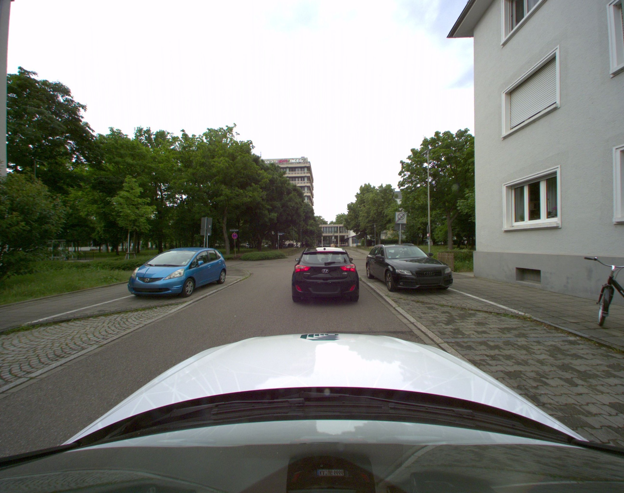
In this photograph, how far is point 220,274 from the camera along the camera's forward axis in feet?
31.9

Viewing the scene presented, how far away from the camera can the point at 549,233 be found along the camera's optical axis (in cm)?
641

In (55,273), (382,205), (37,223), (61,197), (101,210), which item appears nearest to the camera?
(37,223)

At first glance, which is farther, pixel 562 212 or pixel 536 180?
pixel 536 180

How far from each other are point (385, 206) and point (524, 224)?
118 feet

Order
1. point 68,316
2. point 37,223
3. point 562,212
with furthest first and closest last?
point 37,223 > point 562,212 > point 68,316

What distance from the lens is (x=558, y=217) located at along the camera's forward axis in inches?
241

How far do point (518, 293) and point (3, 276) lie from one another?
11491mm

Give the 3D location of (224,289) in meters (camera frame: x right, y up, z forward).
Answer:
(-3.40, -1.64, 8.66)

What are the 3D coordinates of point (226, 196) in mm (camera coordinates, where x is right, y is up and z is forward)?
(-9035, 4867, 23452)

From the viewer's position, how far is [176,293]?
22.9 ft

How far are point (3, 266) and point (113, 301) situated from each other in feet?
7.97

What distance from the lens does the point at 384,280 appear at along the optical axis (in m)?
7.73

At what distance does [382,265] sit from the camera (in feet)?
25.5

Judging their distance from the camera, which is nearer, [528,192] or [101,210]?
[528,192]

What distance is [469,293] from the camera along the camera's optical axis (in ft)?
21.2

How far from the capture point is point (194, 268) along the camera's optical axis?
7786 millimetres

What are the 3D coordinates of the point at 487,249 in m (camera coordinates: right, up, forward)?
(6.39, -0.14, 8.74)

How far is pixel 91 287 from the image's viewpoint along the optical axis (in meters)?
8.31

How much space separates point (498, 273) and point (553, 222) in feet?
7.60

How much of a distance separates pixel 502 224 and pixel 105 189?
2895cm

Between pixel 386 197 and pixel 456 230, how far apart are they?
1655 centimetres

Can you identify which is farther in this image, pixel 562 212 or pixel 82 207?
pixel 82 207
